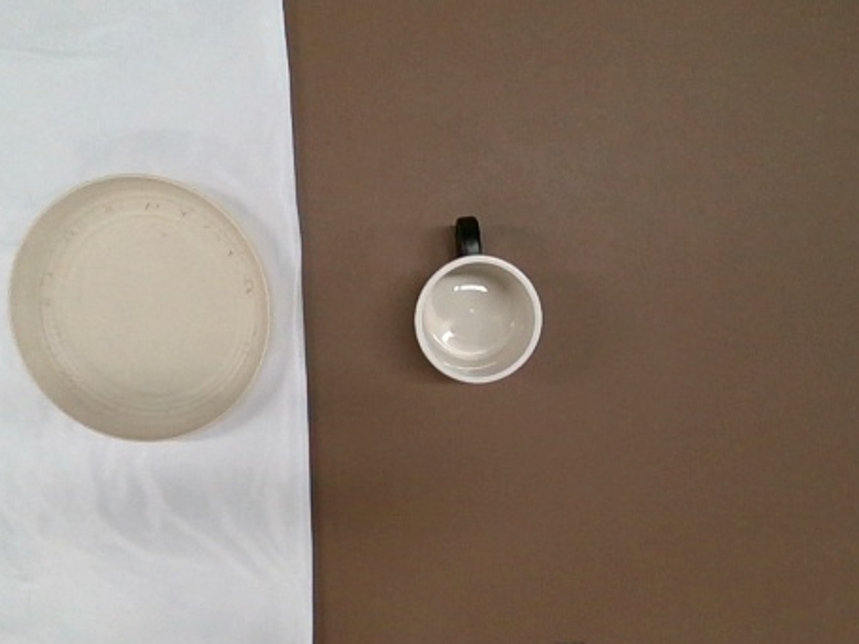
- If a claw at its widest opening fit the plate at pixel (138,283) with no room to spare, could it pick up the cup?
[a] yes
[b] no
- a
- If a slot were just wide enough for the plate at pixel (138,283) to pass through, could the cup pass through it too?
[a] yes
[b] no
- a
